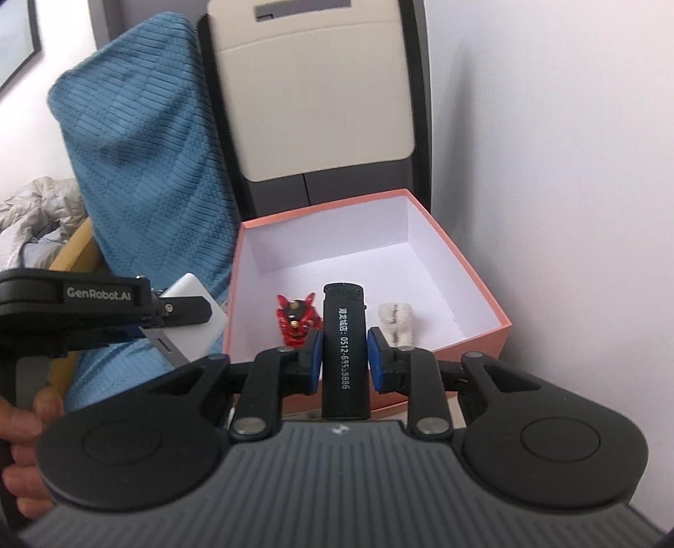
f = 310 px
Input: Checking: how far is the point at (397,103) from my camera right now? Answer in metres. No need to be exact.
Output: About 0.44m.
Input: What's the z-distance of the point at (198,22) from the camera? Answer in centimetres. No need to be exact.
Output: Estimated at 34cm.
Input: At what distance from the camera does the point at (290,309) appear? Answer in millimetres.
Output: The camera is 388mm from the point at (290,309).
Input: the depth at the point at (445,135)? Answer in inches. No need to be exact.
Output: The depth is 27in.
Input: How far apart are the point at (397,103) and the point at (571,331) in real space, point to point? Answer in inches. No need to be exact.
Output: Somewhere around 17in.
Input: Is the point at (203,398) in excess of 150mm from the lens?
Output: No.
